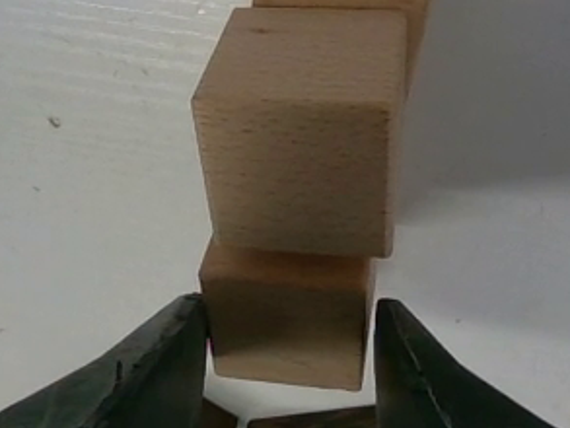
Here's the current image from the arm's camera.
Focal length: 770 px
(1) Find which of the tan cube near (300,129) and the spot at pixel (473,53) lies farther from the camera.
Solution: the spot at pixel (473,53)
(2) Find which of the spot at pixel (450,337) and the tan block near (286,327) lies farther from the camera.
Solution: the spot at pixel (450,337)
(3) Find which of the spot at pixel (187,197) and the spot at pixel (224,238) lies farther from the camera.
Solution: the spot at pixel (187,197)
